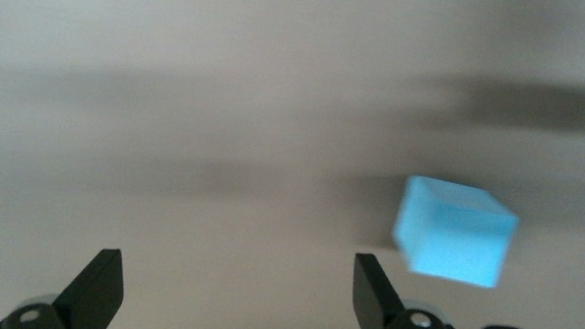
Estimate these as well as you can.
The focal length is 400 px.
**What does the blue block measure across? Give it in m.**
about 0.085 metres

